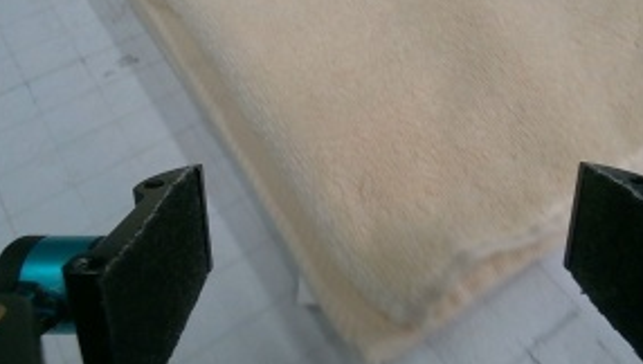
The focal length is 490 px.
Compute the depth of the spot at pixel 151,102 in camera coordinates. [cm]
19.9
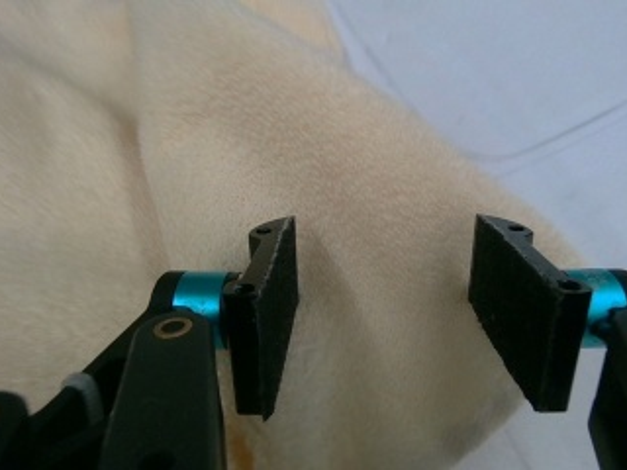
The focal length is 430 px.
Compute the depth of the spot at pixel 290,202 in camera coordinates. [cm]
14.0
